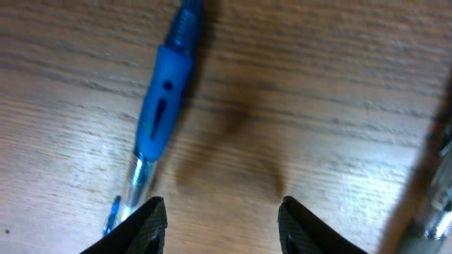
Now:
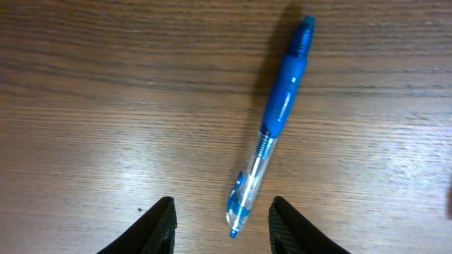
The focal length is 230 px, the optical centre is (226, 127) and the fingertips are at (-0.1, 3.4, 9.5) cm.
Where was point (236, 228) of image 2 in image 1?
out of view
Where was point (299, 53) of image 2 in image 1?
[175, 45]
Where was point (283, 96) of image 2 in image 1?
[158, 106]
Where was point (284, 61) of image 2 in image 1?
[159, 56]
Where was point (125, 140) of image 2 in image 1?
out of view
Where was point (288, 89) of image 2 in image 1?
[164, 97]
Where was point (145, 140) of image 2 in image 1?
out of view
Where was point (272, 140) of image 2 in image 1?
[150, 164]
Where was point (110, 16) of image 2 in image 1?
out of view
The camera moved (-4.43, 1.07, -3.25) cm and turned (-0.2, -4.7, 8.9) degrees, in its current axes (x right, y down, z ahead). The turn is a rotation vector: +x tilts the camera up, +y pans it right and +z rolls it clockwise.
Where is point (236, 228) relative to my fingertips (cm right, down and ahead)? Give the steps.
Match in image 1: out of view, so can't triangulate
Depth by eye ≈ 15.7 cm
Right of the camera = (x - centre x) · depth / focal length = (236 - 226) · 15.7 / 230 = 0.7 cm
Down from the camera = (y - centre y) · depth / focal length = (228 - 127) · 15.7 / 230 = 6.9 cm
From the fingertips = (right, down, depth) - fingertips = (0.7, 6.9, 15.7) - (-0.1, 3.4, 9.5) = (0.8, 3.5, 6.2) cm
Between the fingers? no
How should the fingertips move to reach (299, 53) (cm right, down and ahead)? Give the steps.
Match in image 1: (175, 45)
Lens distortion: small
Without the rotation = (175, 45) rotated by (0.2, 4.7, -8.9) degrees = (182, 53)
Shift in x = 182 - 299 = -117 px
Pixels from centre = 182 - 226 = -44 px
Depth = (focal length · move right - pixels from centre · move ahead) / shift = (230 · (-4.43) - (-44) · (-3.25)) / (-117) = (-1018.9 - 143) / (-117) = -1161.9 / (-117) = 9.9 cm
Right of the camera = (x - centre x) · depth / focal length = (299 - 226) · 9.9 / 230 = 3.1 cm
Down from the camera = (y - centre y) · depth / focal length = (53 - 127) · 9.9 / 230 = -3.2 cm
From the fingertips = (right, down, depth) - fingertips = (3.1, -3.2, 9.9) - (-0.1, 3.4, 9.5) = (3.2, -6.6, 0.4) cm
Between the fingers? no
